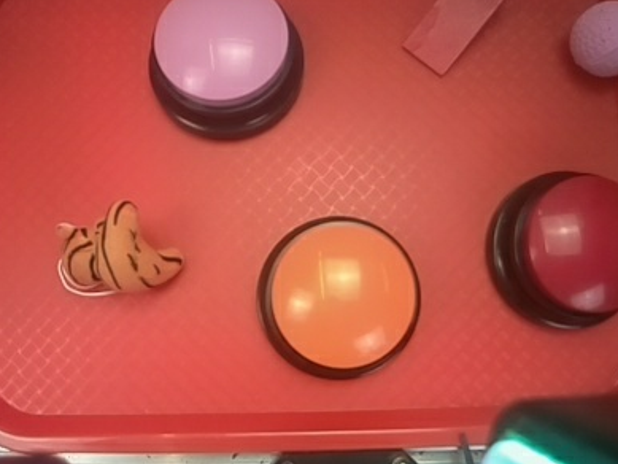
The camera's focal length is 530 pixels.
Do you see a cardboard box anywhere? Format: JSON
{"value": false}
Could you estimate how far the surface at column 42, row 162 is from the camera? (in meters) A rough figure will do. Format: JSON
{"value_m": 0.30}
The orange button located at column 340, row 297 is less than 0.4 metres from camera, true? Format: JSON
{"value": true}
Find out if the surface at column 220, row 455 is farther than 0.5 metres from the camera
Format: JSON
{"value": false}
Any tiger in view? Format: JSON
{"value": true}
